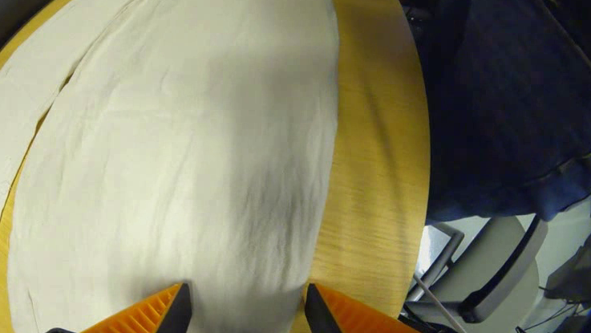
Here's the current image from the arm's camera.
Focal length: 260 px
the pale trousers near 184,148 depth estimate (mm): 158
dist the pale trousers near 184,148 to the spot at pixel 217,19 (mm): 158
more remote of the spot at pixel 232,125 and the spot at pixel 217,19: spot at pixel 217,19
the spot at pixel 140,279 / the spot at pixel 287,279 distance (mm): 95
